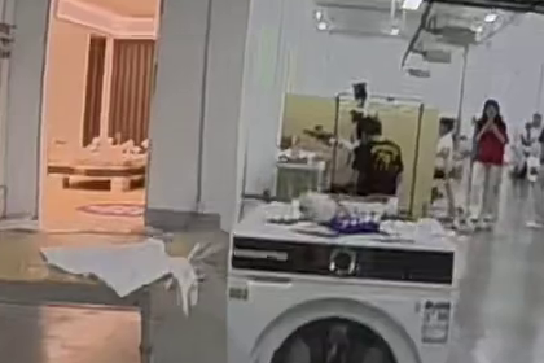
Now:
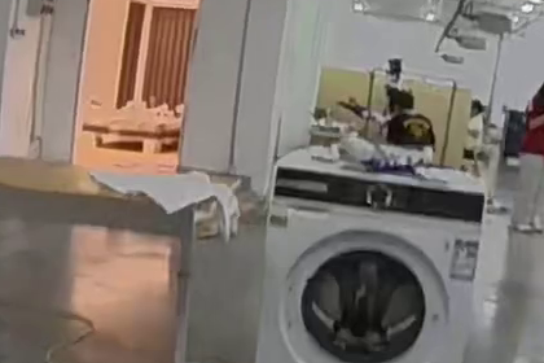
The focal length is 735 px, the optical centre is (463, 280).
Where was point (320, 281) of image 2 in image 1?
[289, 349]
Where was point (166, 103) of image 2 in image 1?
[131, 138]
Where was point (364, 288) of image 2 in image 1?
[335, 349]
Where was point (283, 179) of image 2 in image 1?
[240, 249]
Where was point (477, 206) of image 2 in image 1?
[445, 256]
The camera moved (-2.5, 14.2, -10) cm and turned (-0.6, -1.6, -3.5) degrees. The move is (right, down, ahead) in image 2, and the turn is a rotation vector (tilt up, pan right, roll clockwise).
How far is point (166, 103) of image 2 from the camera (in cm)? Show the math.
In image 1: (131, 138)
Lens distortion: too large to triangulate
Estimated depth ≈ 700.2 cm
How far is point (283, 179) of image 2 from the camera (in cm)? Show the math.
In image 1: (240, 249)
Lens distortion: too large to triangulate
Estimated depth ≈ 195.2 cm
